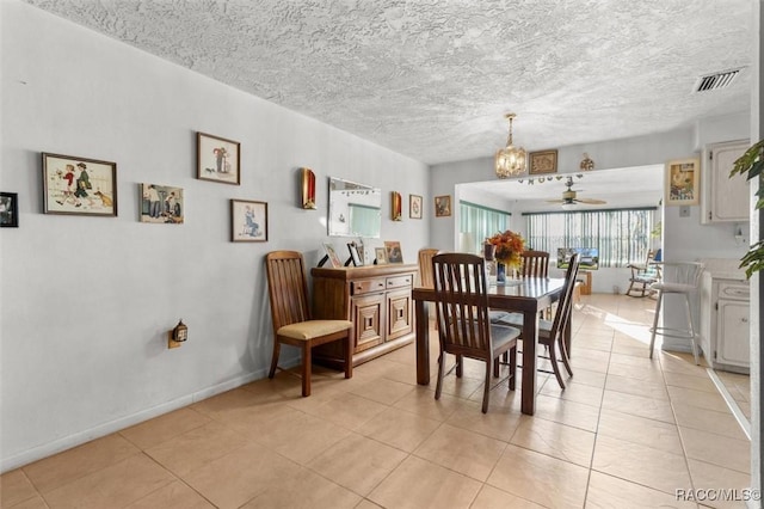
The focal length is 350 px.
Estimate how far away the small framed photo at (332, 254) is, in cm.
378.7
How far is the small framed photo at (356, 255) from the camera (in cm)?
401.6
